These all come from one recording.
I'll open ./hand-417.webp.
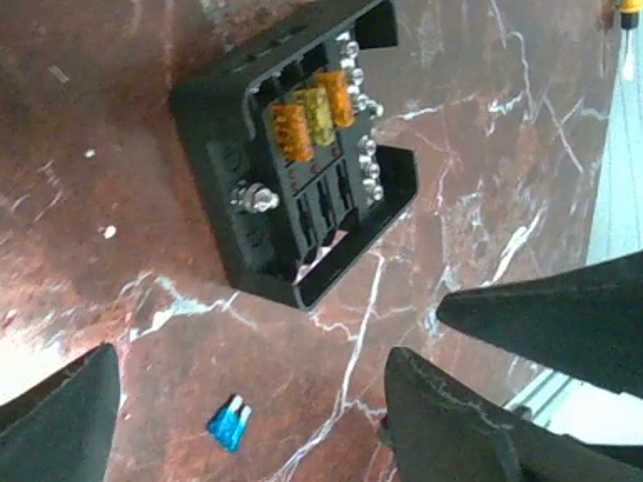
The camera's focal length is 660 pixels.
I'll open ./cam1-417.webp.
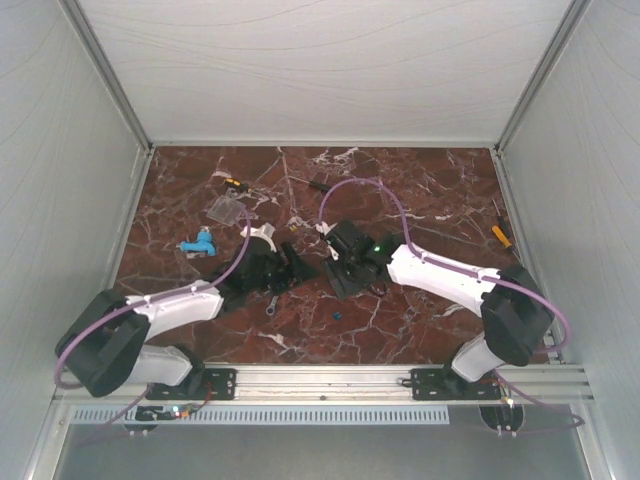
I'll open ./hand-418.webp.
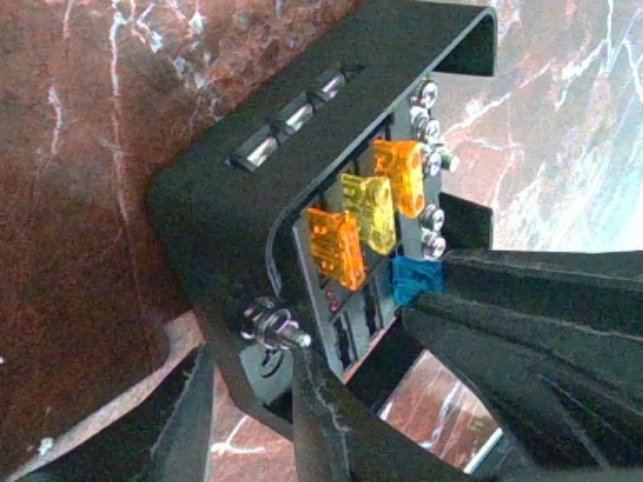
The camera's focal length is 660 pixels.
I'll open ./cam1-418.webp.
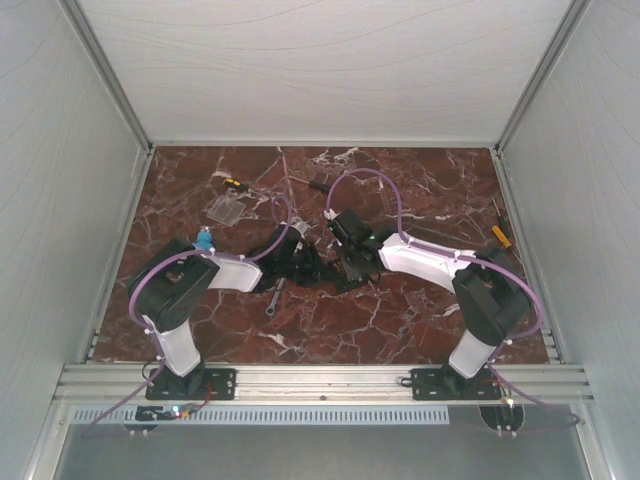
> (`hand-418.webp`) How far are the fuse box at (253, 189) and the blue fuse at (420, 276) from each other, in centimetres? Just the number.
7
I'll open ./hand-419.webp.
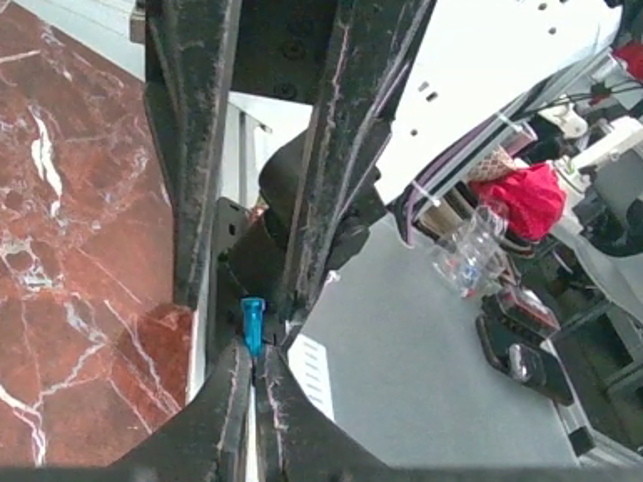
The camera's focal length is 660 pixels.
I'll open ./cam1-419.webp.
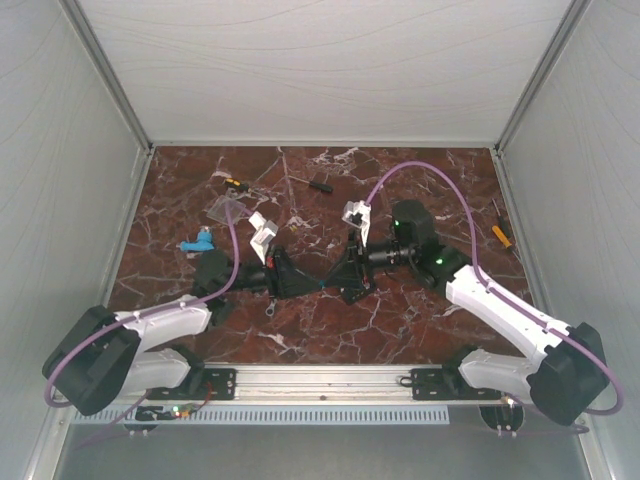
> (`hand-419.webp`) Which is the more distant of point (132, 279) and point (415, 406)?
point (415, 406)
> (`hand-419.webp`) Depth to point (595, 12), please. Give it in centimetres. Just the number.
44
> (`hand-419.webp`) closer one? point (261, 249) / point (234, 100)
point (261, 249)
